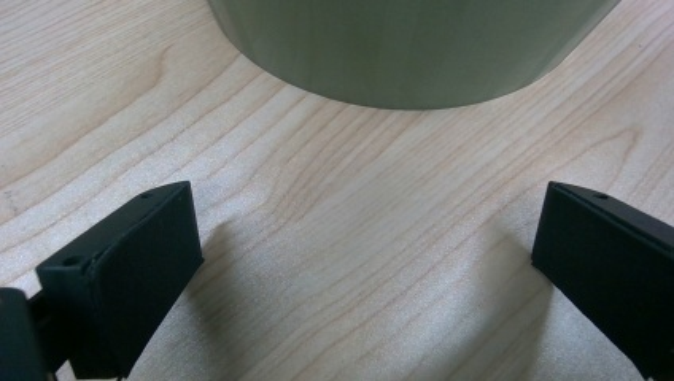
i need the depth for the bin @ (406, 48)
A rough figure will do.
about 0.09 m

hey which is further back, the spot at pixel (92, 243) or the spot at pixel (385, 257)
the spot at pixel (385, 257)

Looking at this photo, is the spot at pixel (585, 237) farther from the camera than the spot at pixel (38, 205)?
nope

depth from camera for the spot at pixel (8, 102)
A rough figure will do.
about 0.12 m

